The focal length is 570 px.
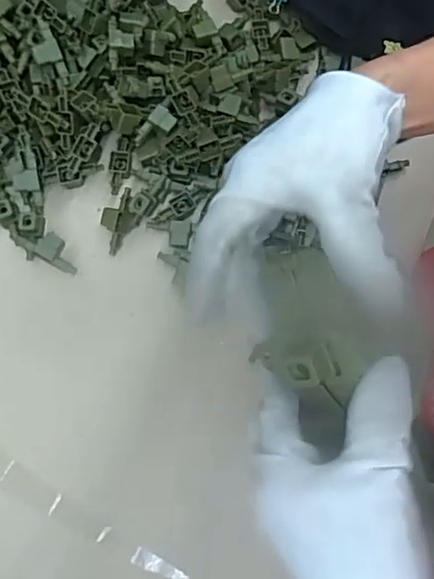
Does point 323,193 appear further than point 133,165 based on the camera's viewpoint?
No

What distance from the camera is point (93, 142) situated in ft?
1.869

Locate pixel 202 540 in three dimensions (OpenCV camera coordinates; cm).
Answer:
(-1.2, 22.1, 53.6)

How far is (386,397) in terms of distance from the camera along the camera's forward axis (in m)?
0.265

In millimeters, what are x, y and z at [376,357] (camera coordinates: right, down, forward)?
(78, 31, 278)

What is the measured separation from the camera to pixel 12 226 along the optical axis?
57.5 cm

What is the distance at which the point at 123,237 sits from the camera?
0.569m

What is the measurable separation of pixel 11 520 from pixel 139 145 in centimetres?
37.1

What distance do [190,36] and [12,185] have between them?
250mm

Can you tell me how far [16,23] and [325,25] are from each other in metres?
0.324

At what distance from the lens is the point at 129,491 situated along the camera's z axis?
0.544m

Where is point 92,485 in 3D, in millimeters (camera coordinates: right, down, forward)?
(-113, 175, 541)

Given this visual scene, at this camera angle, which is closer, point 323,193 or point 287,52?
point 323,193

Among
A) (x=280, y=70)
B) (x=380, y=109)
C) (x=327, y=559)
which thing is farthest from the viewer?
(x=280, y=70)

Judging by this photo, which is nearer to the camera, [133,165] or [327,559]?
[327,559]

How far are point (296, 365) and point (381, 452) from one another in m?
0.056

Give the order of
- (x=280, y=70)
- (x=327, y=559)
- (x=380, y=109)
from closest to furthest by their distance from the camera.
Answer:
(x=327, y=559)
(x=380, y=109)
(x=280, y=70)

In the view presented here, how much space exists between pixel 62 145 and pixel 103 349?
21.3cm

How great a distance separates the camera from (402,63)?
0.956ft

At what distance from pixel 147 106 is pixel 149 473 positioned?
0.359 m

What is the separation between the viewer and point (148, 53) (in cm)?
57.9

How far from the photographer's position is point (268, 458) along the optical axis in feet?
0.900

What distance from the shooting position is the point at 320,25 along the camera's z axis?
58.6 cm
